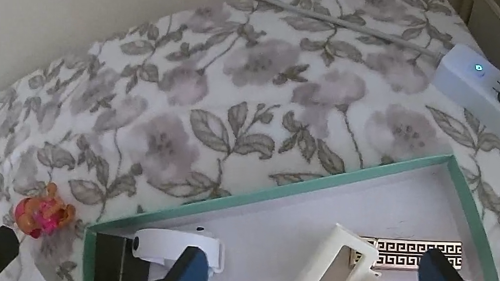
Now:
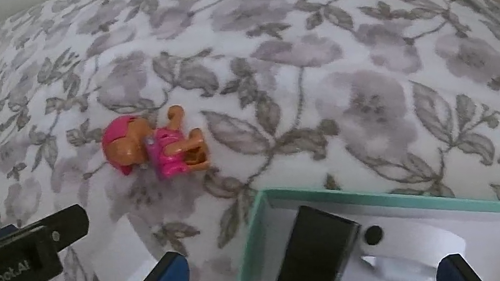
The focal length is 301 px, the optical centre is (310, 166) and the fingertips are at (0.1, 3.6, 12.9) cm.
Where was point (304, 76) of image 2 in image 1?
[117, 136]
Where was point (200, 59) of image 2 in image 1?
[62, 142]
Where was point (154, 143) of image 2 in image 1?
[37, 213]
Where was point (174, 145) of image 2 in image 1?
[47, 211]
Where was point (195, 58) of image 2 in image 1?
[59, 143]
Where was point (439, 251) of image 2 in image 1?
[174, 247]
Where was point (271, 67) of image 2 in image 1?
[98, 136]
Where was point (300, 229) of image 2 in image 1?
[99, 249]
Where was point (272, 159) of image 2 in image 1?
[105, 204]
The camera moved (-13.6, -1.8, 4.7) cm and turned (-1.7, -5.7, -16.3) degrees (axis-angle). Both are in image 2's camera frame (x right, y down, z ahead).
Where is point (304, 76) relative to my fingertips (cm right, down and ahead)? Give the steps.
In image 1: (117, 136)
Lens distortion: too large to triangulate
Estimated depth ≈ 20.5 cm
Right of the camera ≈ -0.4 cm
Down from the camera ≈ -6.4 cm
From the fingertips = (right, down, depth) - fingertips = (-0.4, -6.4, 20.5) - (0.1, 3.6, 12.9) = (-0.5, -10.0, 7.6) cm
Is that point where the fingertips would close? no
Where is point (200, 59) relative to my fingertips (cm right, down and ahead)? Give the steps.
In image 1: (62, 142)
Lens distortion: too large to triangulate
Estimated depth ≈ 21.0 cm
Right of the camera ≈ -8.5 cm
Down from the camera ≈ -8.3 cm
From the fingertips = (right, down, depth) - fingertips = (-8.5, -8.3, 21.0) - (0.1, 3.6, 12.9) = (-8.6, -11.9, 8.1) cm
Is that point where the fingertips would close? no
